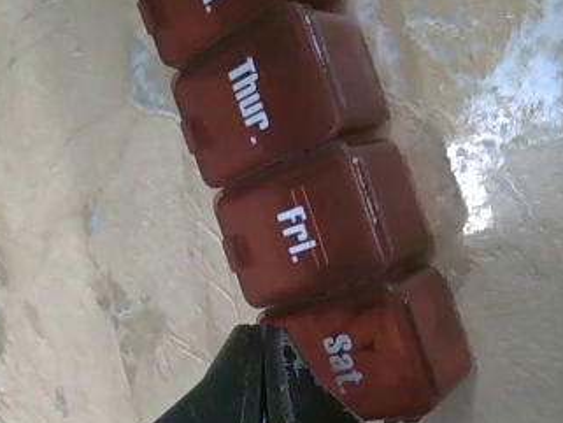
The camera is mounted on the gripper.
Out of pixel (x=281, y=162) and pixel (x=188, y=332), the one further from the camera is pixel (x=188, y=332).
Out of pixel (x=71, y=202) and pixel (x=320, y=243), closest to the camera is pixel (x=320, y=243).
Given pixel (x=95, y=7) and pixel (x=339, y=67), the farther one from the lens is pixel (x=95, y=7).
Pixel (x=120, y=107) is at a depth of 8 in.
